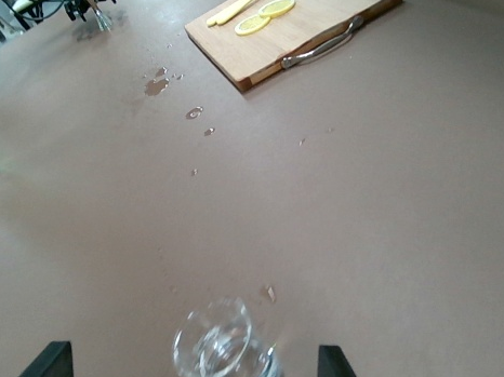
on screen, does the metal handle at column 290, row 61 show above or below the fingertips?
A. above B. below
A.
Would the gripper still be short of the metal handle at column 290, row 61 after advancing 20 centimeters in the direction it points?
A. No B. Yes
B.
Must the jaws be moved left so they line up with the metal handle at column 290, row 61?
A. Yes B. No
B.
